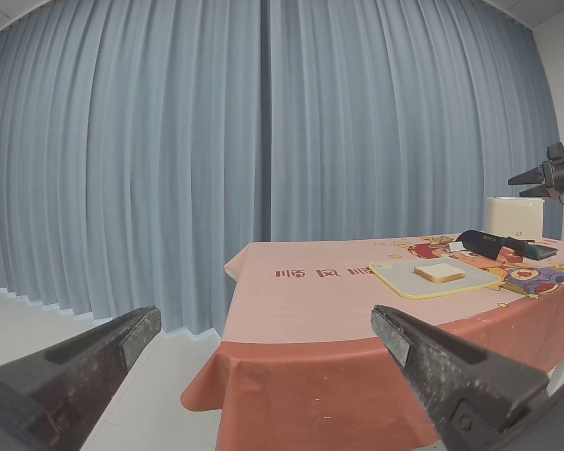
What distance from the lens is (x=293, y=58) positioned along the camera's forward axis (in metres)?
1.141

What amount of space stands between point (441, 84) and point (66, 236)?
2.835 meters

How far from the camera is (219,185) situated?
1.192 m

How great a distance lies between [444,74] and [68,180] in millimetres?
2739

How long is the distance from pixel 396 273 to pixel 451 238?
0.471 meters

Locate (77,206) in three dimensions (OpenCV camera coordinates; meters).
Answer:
(-1.327, -0.090, 1.134)

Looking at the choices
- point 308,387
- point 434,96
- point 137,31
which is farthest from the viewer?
point 434,96

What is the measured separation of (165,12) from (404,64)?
1645mm

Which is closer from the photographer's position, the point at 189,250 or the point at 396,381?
the point at 396,381

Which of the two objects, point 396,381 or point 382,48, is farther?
point 382,48

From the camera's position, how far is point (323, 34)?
3.712ft

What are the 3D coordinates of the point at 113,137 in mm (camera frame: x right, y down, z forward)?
(-1030, -522, 1098)

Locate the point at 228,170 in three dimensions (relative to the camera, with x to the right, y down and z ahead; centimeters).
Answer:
(-29.2, -30.0, 119.3)

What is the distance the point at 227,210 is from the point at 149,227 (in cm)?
49.7

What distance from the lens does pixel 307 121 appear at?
1.193 meters

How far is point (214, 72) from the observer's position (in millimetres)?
1092

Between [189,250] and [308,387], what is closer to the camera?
[308,387]

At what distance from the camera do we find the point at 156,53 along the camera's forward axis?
102.7cm

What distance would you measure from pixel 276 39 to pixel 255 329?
145.6 cm

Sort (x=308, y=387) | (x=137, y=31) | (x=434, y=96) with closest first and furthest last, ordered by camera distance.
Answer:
(x=308, y=387) → (x=137, y=31) → (x=434, y=96)

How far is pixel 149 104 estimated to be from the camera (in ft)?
3.581

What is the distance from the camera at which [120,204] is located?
46.41 inches

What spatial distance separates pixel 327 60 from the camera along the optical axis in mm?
1163
